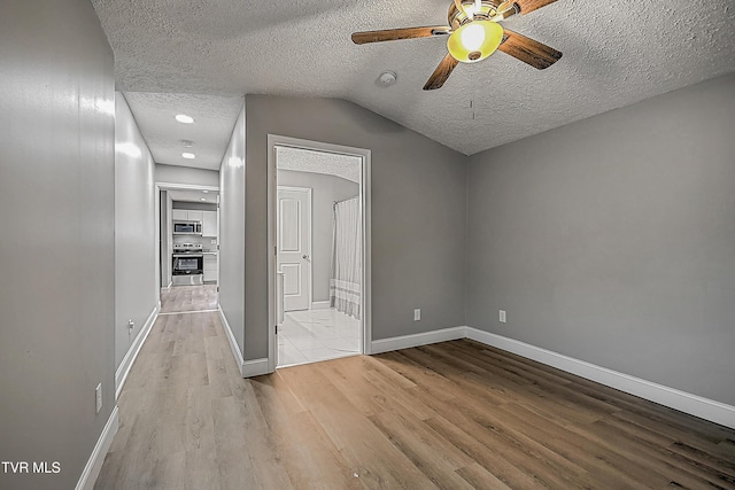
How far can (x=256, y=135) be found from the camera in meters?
3.05

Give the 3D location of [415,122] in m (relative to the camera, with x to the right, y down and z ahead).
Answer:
(0.52, -1.34, 3.63)

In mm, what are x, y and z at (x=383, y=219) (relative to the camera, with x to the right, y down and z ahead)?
(170, -277, 3650)

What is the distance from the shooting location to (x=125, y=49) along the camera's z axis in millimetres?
2273

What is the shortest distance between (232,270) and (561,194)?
11.9 feet

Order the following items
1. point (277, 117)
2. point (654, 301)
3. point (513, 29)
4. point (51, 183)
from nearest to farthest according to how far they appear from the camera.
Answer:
point (51, 183)
point (513, 29)
point (654, 301)
point (277, 117)

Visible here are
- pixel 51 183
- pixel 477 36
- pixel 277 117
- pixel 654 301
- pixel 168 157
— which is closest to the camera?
pixel 51 183

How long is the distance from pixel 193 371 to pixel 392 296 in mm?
2078

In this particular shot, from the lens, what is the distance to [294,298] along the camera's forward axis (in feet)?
19.1

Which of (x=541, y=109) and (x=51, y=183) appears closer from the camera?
(x=51, y=183)

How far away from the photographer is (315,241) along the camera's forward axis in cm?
608

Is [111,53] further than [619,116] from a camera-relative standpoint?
No

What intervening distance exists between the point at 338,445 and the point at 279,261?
13.7 feet

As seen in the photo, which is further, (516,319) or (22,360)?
(516,319)

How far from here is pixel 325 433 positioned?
2.12m

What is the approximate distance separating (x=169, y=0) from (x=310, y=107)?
152 cm

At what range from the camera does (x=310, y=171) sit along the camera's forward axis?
19.3 ft

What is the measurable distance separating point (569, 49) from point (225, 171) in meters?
4.34

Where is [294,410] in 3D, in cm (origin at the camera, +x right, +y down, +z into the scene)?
(-52, 119, 240)

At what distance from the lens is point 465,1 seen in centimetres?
166

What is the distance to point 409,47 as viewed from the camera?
2447 mm

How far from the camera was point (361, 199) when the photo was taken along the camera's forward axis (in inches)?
142

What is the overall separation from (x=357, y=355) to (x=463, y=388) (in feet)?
3.90
